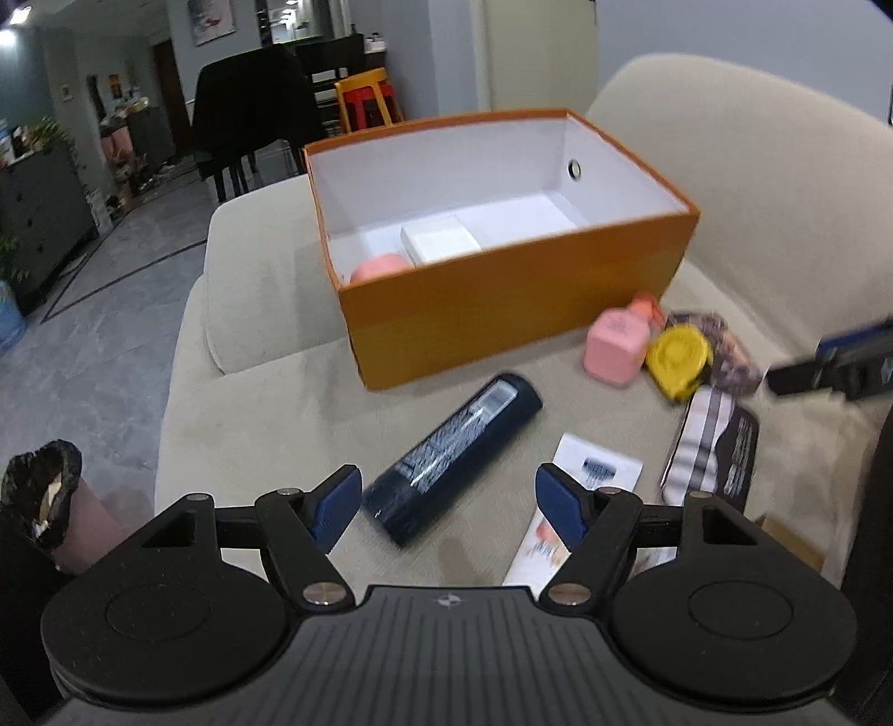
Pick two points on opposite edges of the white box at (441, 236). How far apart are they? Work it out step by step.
Real size: about 6.1 cm
Endpoints: (404, 246), (468, 230)
Apparent size = sqrt((468 - 404)^2 + (246 - 230)^2) = 66 px
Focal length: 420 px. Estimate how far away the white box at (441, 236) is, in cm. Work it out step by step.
Depth = focal length * real size / apparent size = 420 * 6.1 / 66 = 38.8 cm
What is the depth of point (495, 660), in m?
0.05
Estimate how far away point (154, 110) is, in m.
3.54
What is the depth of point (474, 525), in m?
0.23
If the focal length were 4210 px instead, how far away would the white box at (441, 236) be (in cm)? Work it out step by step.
Depth = focal length * real size / apparent size = 4210 * 6.1 / 66 = 389.1 cm
